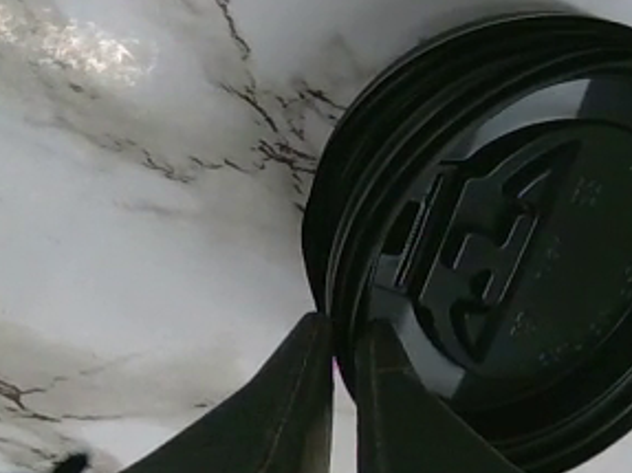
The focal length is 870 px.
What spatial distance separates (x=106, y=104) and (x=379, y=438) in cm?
11.7

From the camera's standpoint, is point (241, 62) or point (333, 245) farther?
point (241, 62)

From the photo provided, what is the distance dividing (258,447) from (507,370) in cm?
10.5

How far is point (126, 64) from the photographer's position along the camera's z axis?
18.0cm

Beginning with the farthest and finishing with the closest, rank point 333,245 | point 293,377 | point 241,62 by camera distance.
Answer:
point 241,62, point 333,245, point 293,377

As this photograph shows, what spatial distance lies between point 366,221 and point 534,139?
0.035 metres

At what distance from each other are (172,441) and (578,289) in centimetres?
11.3

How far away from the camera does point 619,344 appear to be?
0.188 m

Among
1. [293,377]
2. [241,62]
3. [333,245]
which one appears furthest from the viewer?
[241,62]

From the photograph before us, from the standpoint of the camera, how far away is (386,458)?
85mm

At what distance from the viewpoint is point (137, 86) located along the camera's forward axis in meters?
0.182

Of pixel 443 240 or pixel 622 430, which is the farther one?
pixel 622 430

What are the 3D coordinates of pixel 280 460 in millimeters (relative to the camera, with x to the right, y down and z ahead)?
(-4, 24, 92)

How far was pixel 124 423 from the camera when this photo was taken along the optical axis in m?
0.222

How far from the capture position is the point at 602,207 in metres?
0.172

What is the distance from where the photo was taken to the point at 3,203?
19.4 centimetres

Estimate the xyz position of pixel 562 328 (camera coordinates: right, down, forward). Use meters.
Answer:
(0.054, 0.020, 0.184)

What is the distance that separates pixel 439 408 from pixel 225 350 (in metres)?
0.119

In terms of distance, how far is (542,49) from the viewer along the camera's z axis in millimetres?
155

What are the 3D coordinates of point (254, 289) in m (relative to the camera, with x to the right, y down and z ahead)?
(-0.014, 0.012, 0.206)

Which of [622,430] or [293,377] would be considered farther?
[622,430]

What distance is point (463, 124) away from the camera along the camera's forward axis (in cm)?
15.0

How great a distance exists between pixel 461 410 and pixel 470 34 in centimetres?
8.0
